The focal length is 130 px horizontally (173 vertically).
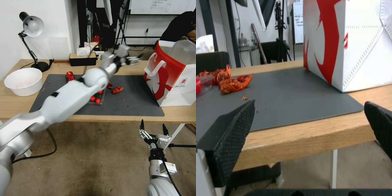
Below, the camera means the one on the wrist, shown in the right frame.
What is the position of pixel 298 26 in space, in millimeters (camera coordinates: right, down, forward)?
(98, -1033, 2543)

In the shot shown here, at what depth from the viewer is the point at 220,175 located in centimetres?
7.1

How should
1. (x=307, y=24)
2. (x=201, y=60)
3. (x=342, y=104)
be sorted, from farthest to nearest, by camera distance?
(x=201, y=60) → (x=307, y=24) → (x=342, y=104)

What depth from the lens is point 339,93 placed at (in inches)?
10.58

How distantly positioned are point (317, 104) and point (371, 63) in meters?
0.139

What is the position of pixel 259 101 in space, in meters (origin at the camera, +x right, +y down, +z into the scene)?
(-0.074, 0.006, 0.285)

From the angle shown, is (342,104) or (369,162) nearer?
(342,104)

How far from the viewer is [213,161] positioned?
2.67 inches

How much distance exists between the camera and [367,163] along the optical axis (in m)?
1.236

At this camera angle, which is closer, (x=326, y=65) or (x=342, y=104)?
(x=342, y=104)

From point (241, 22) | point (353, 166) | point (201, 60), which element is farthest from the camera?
point (241, 22)

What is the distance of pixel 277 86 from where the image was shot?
14.18 inches

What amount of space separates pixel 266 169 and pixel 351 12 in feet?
3.928

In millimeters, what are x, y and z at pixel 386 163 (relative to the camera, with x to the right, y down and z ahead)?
(879, 468, 1216)

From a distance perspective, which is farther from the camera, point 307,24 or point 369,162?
point 369,162

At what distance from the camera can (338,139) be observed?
17.2cm

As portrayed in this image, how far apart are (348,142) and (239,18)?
2881 mm

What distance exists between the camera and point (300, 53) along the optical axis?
2798 millimetres

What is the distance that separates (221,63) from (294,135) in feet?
2.142

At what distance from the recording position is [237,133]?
88mm

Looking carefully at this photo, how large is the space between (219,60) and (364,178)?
4.137ft

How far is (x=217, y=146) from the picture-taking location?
7.0 cm

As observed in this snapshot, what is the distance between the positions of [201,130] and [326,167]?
4.077 ft
